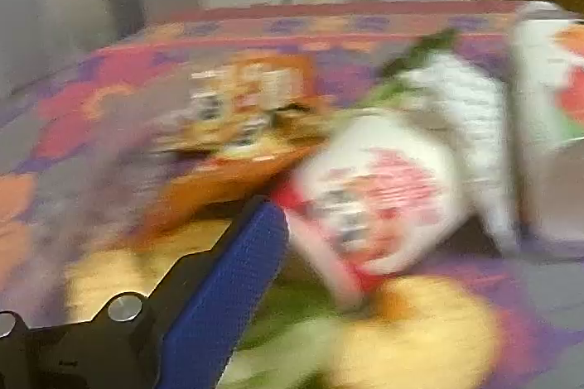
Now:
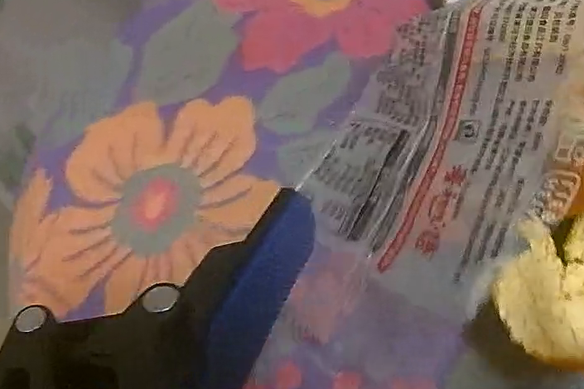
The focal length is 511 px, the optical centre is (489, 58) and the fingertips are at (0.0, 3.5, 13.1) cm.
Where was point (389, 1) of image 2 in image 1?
[143, 109]
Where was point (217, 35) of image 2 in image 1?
[31, 132]
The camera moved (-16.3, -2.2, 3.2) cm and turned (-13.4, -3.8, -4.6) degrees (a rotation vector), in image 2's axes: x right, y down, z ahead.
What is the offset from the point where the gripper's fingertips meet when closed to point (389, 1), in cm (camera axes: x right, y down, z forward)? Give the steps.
In image 1: (143, 109)
Lens distortion: too large to triangulate
Depth ≈ 26.7 cm
Right of the camera = (x − centre x) × depth / focal length = (389 − 489) × 26.7 / 511 = -5.2 cm
Down from the camera = (y − centre y) × depth / focal length = (1 − 58) × 26.7 / 511 = -3.0 cm
From the fingertips = (right, down, depth) − fingertips = (-5.2, -3.0, 26.7) − (0.0, 3.5, 13.1) = (-5.2, -6.5, 13.6) cm
Would closing now pinch that exact spot? no
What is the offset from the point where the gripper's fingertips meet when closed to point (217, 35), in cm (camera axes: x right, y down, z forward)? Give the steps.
In image 1: (31, 132)
Lens distortion: too large to triangulate
Depth ≈ 23.7 cm
Right of the camera ≈ -14.1 cm
Down from the camera ≈ -1.2 cm
From the fingertips = (right, down, depth) − fingertips = (-14.1, -1.2, 23.7) − (0.0, 3.5, 13.1) = (-14.1, -4.7, 10.6) cm
Would closing now pinch that exact spot? no
